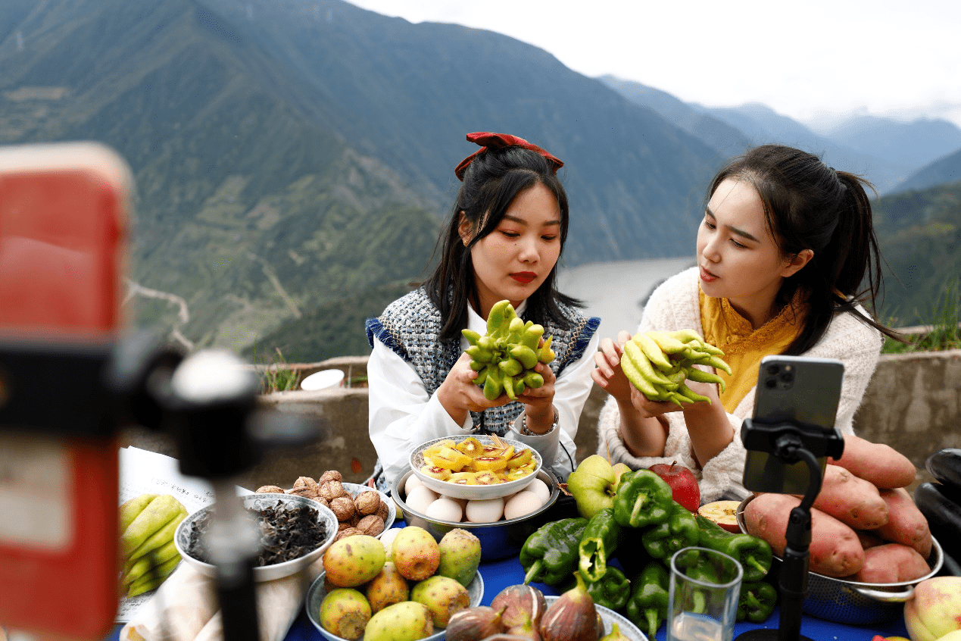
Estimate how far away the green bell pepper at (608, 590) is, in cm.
87.3
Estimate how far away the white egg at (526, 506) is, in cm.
98.4
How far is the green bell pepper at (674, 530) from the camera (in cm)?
88.3
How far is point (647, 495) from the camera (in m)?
0.890
